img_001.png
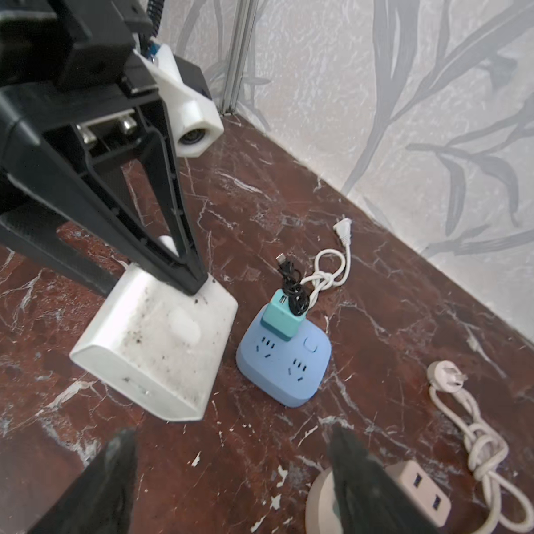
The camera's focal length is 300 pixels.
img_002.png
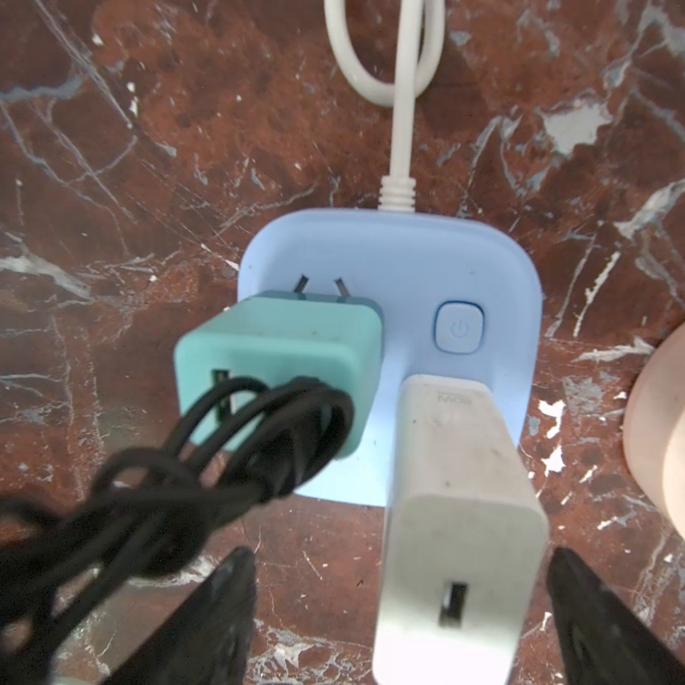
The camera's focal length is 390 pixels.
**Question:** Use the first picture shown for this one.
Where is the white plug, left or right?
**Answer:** left

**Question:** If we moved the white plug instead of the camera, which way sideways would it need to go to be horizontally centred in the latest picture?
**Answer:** left

